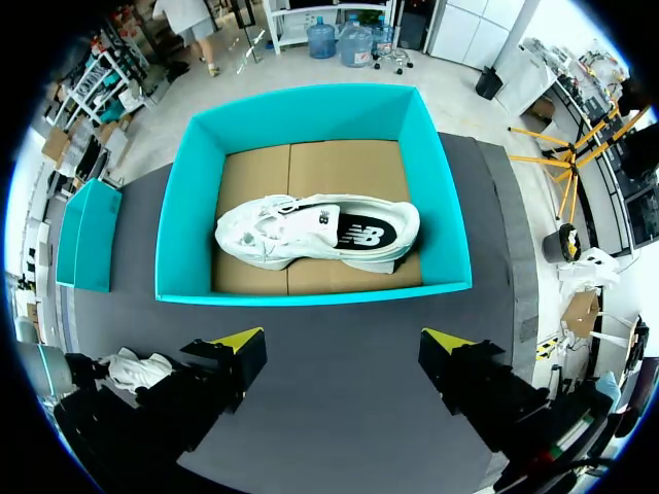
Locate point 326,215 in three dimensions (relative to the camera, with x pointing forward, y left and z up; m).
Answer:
(0.242, 0.019, 0.043)

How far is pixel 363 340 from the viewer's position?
1.041 feet

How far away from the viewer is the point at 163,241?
0.21 m

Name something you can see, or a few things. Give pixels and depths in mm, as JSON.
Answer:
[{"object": "teal shoebox", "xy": [309, 296], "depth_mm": 193}]

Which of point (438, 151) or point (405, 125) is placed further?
point (405, 125)

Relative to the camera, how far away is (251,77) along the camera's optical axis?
57.10 inches

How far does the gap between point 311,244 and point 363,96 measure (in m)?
0.24

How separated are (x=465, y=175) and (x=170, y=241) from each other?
1.727 ft

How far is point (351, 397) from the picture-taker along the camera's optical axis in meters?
0.30

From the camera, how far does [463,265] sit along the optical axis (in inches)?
7.85

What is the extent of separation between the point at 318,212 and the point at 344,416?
328 millimetres

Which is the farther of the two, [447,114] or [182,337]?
[447,114]

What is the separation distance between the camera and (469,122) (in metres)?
1.33

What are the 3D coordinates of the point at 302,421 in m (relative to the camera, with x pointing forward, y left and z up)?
(0.289, 0.072, -0.293)

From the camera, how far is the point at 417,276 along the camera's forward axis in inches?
12.84

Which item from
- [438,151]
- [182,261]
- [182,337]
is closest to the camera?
[438,151]

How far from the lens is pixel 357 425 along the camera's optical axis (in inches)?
11.34

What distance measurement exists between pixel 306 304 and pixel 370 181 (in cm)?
24.9
